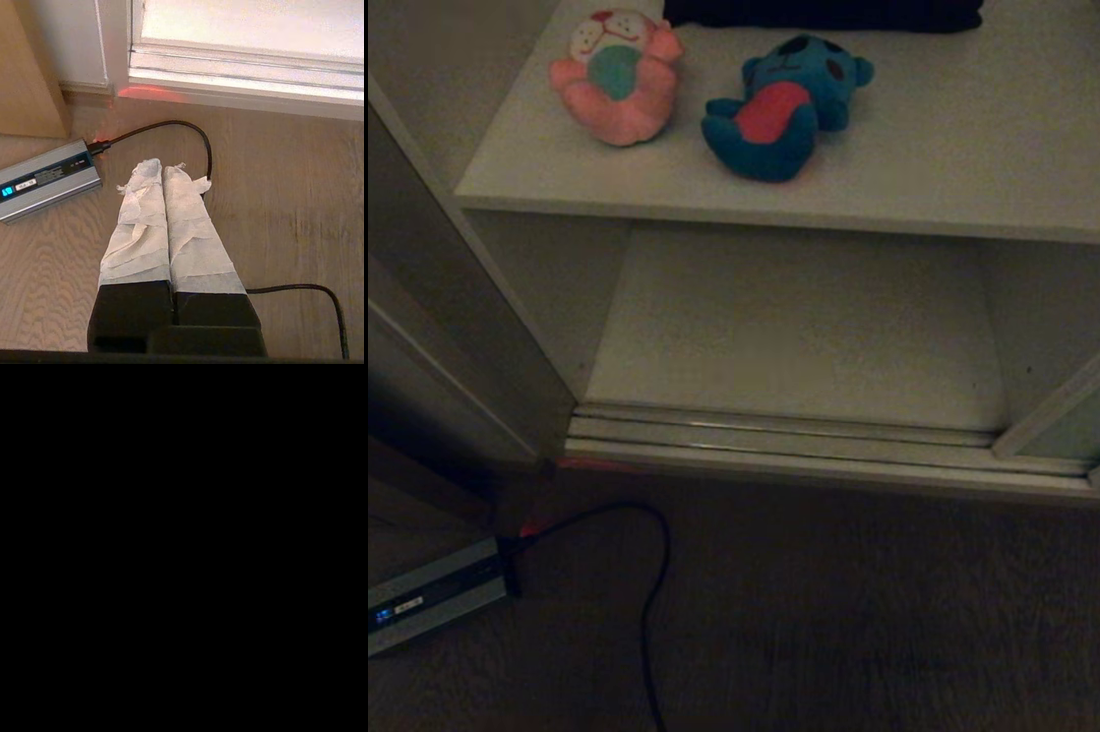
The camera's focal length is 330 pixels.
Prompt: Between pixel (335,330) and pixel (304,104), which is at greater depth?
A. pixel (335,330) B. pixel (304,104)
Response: B. pixel (304,104)

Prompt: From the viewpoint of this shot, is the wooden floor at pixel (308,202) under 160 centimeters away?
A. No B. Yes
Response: B. Yes

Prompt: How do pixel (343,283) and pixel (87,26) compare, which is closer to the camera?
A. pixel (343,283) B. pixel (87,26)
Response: B. pixel (87,26)

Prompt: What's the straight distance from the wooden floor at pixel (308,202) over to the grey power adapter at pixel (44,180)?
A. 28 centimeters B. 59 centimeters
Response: B. 59 centimeters

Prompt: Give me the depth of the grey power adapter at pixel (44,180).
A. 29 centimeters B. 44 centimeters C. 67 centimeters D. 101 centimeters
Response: C. 67 centimeters

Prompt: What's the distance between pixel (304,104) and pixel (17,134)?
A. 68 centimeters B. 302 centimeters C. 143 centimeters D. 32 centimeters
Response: A. 68 centimeters

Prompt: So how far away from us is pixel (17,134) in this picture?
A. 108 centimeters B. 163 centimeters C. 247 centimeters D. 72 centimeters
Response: D. 72 centimeters

